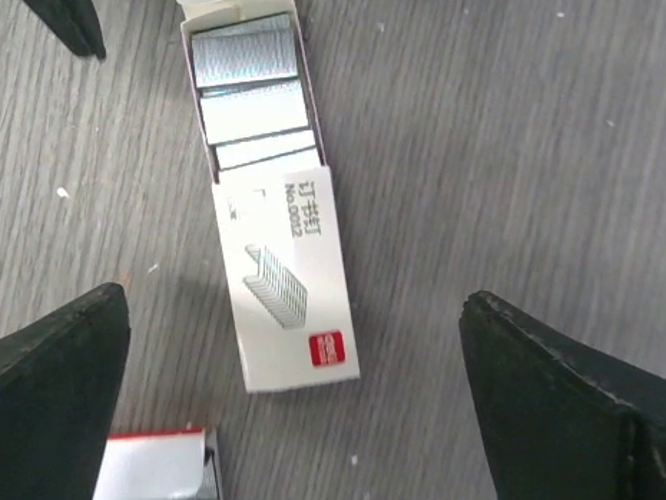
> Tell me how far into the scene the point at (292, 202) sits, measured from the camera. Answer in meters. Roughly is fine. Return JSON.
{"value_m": 0.15}
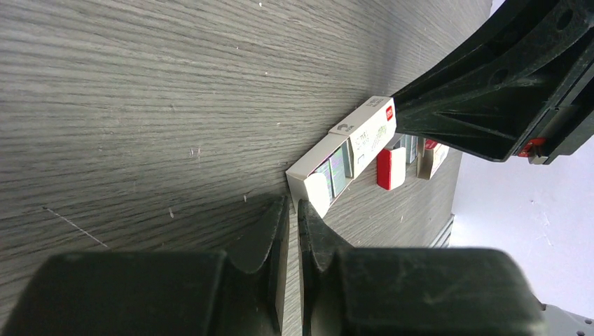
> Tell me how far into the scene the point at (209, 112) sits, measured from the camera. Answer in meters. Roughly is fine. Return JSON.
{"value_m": 0.11}
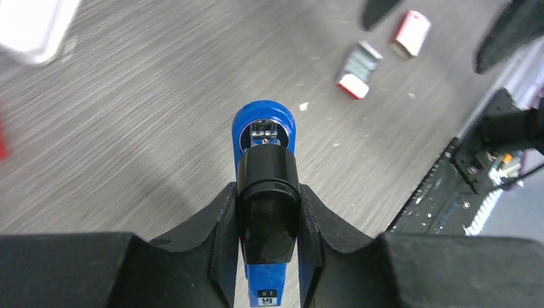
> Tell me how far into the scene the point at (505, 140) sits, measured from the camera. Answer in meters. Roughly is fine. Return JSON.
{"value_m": 0.42}
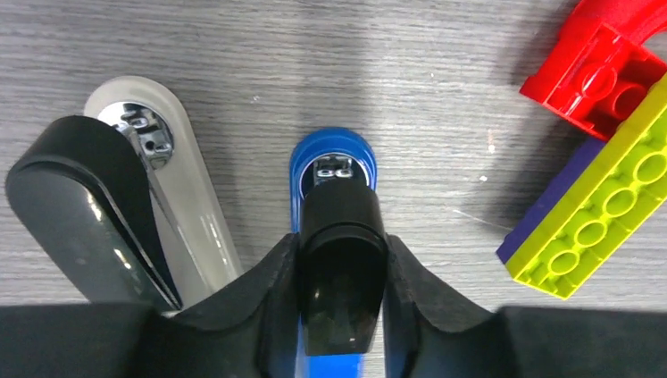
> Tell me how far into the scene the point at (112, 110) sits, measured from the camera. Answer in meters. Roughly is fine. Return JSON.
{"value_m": 0.14}
